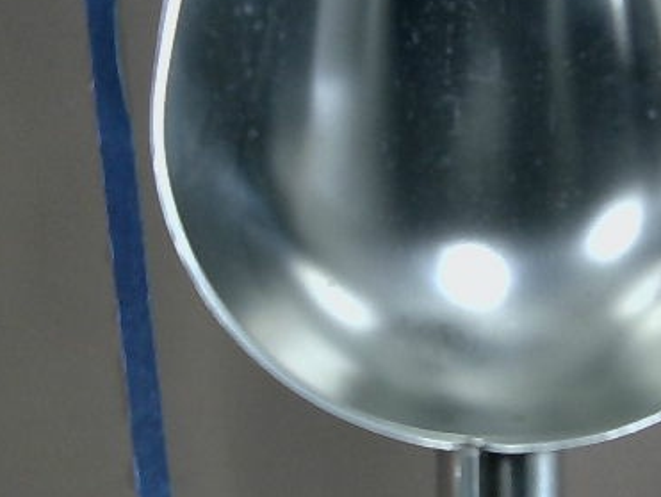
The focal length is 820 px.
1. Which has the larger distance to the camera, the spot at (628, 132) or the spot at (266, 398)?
The spot at (266, 398) lies farther out.
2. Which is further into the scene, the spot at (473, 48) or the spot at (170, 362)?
It's the spot at (170, 362).
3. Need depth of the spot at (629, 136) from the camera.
It's roughly 6.1 inches from the lens.
